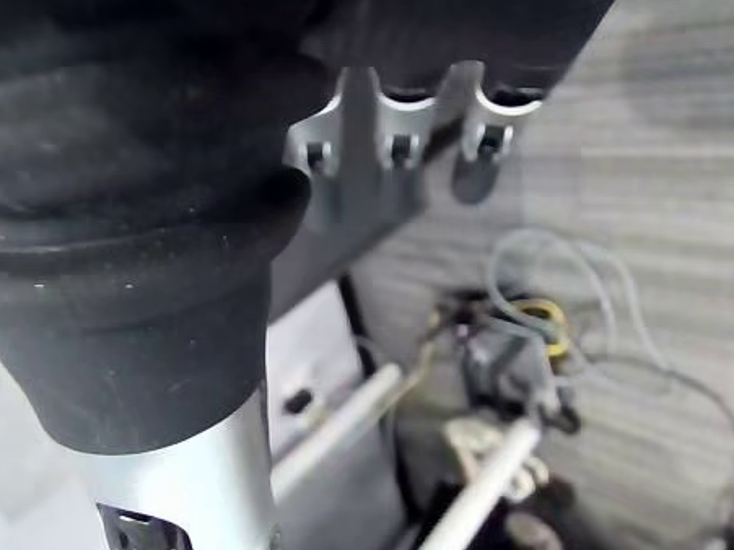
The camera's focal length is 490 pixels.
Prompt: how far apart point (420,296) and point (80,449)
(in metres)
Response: Roughly 0.976 m in a straight line.

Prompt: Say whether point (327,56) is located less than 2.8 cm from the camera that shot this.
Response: No

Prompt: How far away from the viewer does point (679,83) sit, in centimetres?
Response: That's 54.2 cm.

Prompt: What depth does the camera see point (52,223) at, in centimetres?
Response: It's about 4.8 cm away.

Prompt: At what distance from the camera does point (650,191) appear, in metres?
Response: The depth is 0.625 m.

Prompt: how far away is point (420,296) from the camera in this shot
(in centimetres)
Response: Roughly 103.0 cm from the viewpoint.

